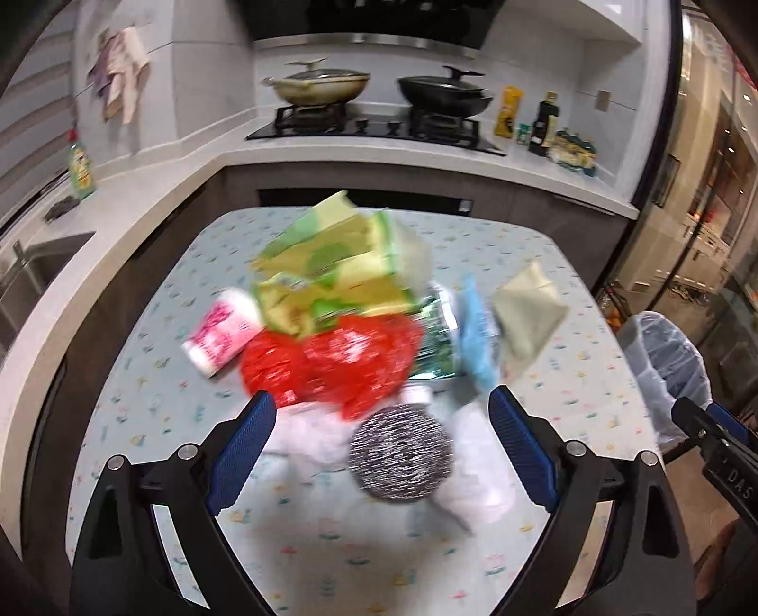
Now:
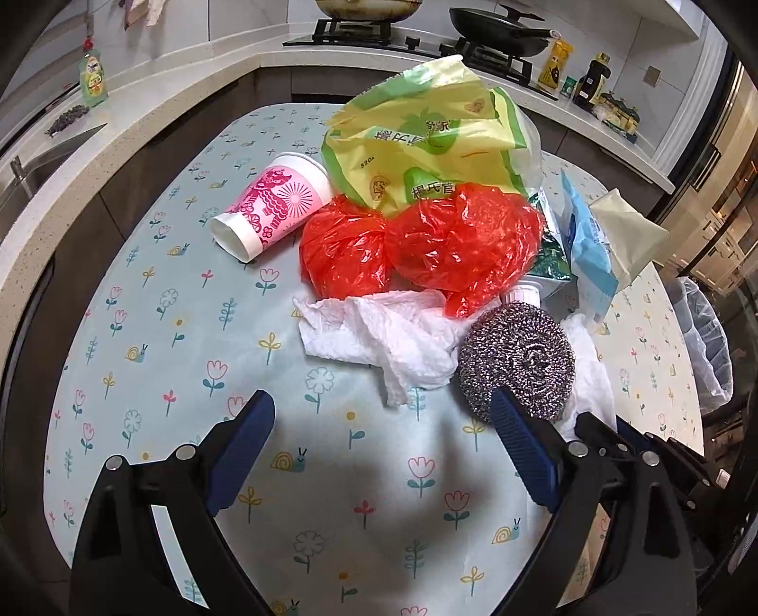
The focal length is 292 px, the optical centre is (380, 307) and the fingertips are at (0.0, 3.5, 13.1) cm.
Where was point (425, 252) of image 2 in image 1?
[318, 375]
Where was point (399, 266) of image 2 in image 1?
[306, 384]
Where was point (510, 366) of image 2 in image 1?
[380, 458]
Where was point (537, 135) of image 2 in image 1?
[425, 246]
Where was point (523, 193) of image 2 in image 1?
[413, 303]
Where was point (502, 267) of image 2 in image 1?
[378, 381]
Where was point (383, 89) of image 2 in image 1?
[282, 240]
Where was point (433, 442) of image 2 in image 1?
[337, 508]
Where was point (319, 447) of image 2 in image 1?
[258, 508]
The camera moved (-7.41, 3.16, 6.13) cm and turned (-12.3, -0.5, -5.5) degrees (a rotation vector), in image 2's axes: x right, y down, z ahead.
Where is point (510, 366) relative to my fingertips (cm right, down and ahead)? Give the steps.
Same point in image 1: (380, 458)
Lens distortion: too large to triangulate
Depth by eye ≈ 14.1 cm
Right of the camera ≈ 6.9 cm
Down from the camera ≈ 3.1 cm
From the fingertips = (right, down, depth) − fingertips = (6.9, 3.1, 14.1) − (0.0, 3.5, 13.1) = (6.9, -0.4, 1.0) cm
Is that point where the fingertips would close? no
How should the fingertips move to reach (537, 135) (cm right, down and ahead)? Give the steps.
Same point in image 1: (425, 246)
Lens distortion: too large to triangulate
Depth by eye ≈ 17.5 cm
Right of the camera ≈ 12.4 cm
Down from the camera ≈ -13.5 cm
From the fingertips = (right, down, depth) − fingertips = (12.4, -13.5, 17.5) − (0.0, 3.5, 13.1) = (12.4, -17.0, 4.4) cm
Is that point where the fingertips would close? no
